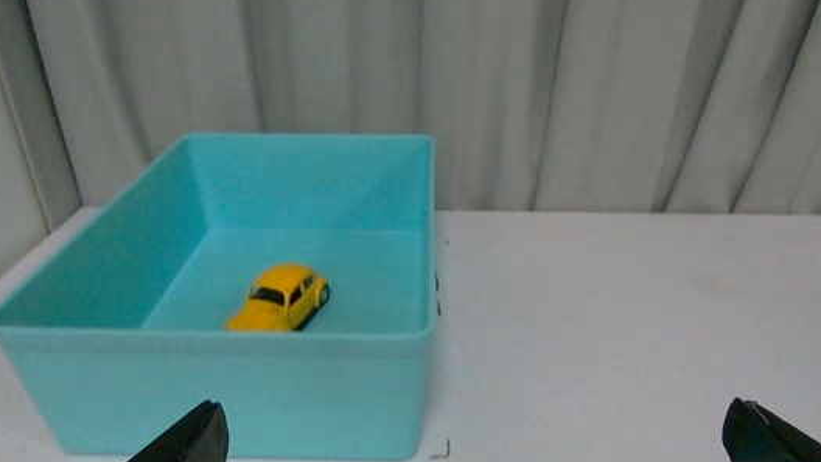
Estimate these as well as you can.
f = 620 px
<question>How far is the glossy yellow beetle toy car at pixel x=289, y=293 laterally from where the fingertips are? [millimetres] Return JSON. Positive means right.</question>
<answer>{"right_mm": -99}</answer>
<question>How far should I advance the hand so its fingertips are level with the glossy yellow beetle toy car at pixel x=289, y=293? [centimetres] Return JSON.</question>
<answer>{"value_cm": 31.7}</answer>
